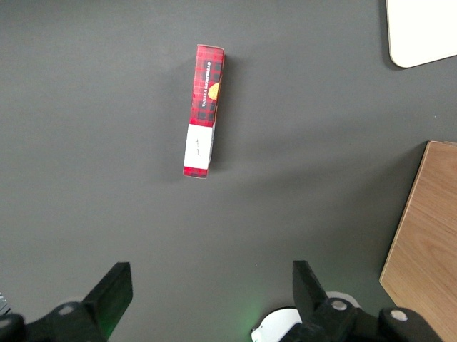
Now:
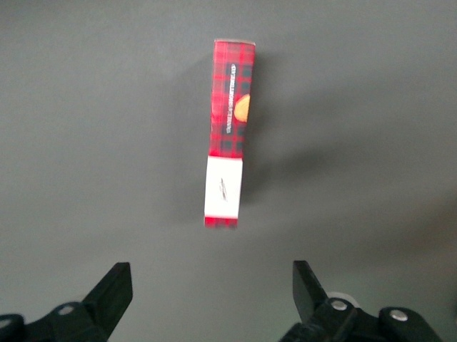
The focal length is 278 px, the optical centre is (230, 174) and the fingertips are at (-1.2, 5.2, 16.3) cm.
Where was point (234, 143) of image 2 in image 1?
[206, 114]
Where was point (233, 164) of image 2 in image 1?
[205, 129]
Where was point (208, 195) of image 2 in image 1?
[187, 151]
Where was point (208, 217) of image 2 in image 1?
[186, 167]
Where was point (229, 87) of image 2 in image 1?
[205, 76]
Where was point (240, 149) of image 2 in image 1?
[211, 119]
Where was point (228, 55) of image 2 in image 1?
[205, 55]
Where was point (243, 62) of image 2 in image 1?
[216, 60]
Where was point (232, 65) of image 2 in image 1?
[208, 61]
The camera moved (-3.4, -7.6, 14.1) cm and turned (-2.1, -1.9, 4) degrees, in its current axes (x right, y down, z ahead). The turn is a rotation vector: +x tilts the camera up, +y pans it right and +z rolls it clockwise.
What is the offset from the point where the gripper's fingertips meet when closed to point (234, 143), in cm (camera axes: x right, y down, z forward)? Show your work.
Match in image 1: (206, 114)
Lens distortion: small
Without the rotation = (206, 114) rotated by (2.1, 1.9, -4) degrees = (211, 105)
Parallax in y = 105 - 143 = -38 px
Pixels from centre = 105 - 174 = -69 px
Depth = (focal length × move down - pixels from centre × move ahead) / parallax = (278 × (-7.6) - (-69) × 14.1) / (-38) = (-2112.8 - (-972.9)) / (-38) = -1139.9 / (-38) = 30.0 cm
Right of the camera = (x - centre x) × depth / focal length = (234 - 230) × 30.0 / 278 = 0.4 cm
Down from the camera = (y - centre y) × depth / focal length = (143 - 174) × 30.0 / 278 = -3.3 cm
Offset = (right, down, depth) - fingertips = (0.4, -3.3, 30.0) - (-1.2, 5.2, 16.3) = (1.6, -8.5, 13.7) cm
If I closed now, would that point be between the fingertips? no
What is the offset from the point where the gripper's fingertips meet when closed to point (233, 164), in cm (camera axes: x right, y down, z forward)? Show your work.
Match in image 1: (205, 129)
Lens distortion: small
Without the rotation = (205, 129) rotated by (2.1, 1.9, -4) degrees = (211, 120)
Parallax in y = 120 - 164 = -44 px
Pixels from centre = 120 - 174 = -54 px
Depth = (focal length × move down - pixels from centre × move ahead) / parallax = (278 × (-7.6) - (-54) × 14.1) / (-44) = (-2112.8 - (-761.4)) / (-44) = -1351.4 / (-44) = 30.7 cm
Right of the camera = (x - centre x) × depth / focal length = (233 - 230) × 30.7 / 278 = 0.3 cm
Down from the camera = (y - centre y) × depth / focal length = (164 - 174) × 30.7 / 278 = -1.1 cm
Offset = (right, down, depth) - fingertips = (0.3, -1.1, 30.7) - (-1.2, 5.2, 16.3) = (1.5, -6.3, 14.4) cm
If I closed now, would that point be between the fingertips? no
